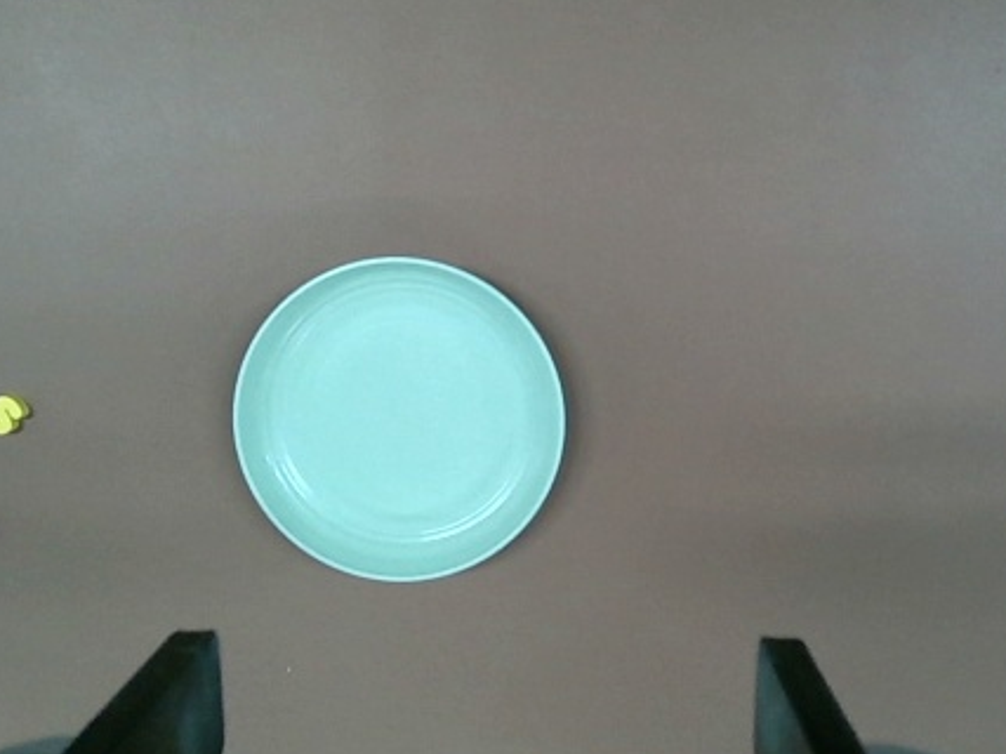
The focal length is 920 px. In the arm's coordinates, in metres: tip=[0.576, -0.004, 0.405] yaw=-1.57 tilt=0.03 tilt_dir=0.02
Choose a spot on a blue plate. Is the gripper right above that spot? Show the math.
Blue plate: pixel (396, 411)
Going straight down, the gripper lands at: (534, 372)
Gap right in the picture ≈ -0.086 m
Gap up in the picture ≈ -0.024 m
Picture right, in the arm's axes = (cos(yaw), sin(yaw)) = (cos(-1.57), sin(-1.57)) = (0.001, -1.000)
Picture up, in the arm's axes = (-sin(yaw), cos(yaw)) = (1.000, 0.001)
Move = gap right * picture right + gap up * picture up = -0.086 * (0.001, -1.000) + (-0.024) * (1.000, 0.001) = (-0.024, 0.086) m
New position = tip + move = (0.576, -0.004) + (-0.024, 0.086) = (0.552, 0.082) m
Length of the move = sqrt((-0.024)^2 + 0.086^2) = 0.089 m
Lined up (within 0.02 m)? 0.089 >= 0.02, so no
